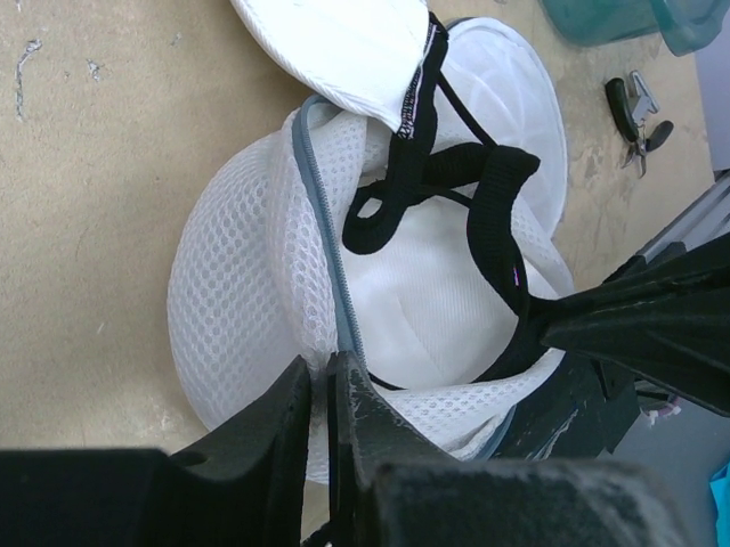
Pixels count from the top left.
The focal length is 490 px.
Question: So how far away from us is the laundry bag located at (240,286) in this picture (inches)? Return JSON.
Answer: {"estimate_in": 6.6}

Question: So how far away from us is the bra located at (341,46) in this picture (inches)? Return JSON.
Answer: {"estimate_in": 7.8}

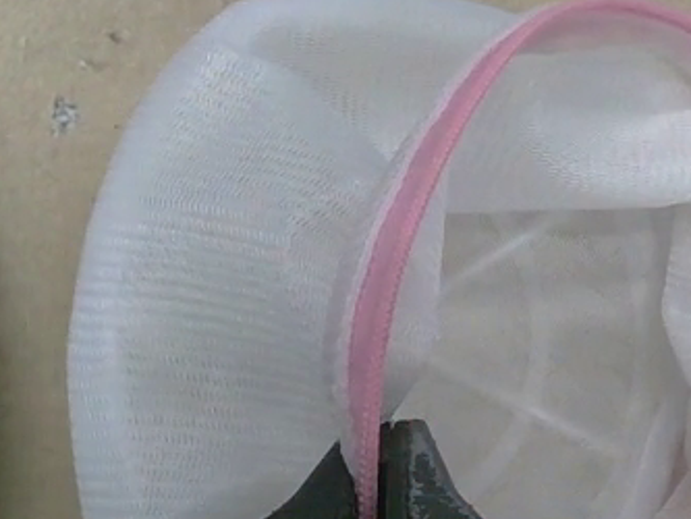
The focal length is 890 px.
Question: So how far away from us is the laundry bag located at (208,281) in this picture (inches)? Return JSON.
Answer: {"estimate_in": 7.2}

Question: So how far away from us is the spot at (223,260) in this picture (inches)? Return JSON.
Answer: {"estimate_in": 7.2}

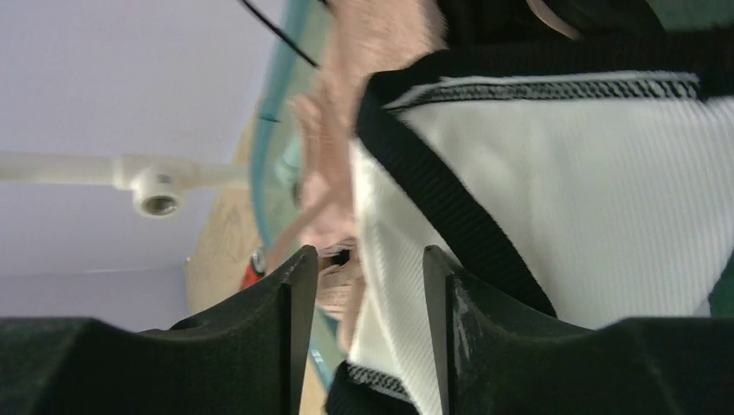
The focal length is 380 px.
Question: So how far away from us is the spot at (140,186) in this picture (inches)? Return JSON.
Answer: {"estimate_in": 12.8}

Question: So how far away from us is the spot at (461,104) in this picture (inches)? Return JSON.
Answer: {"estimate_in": 4.7}

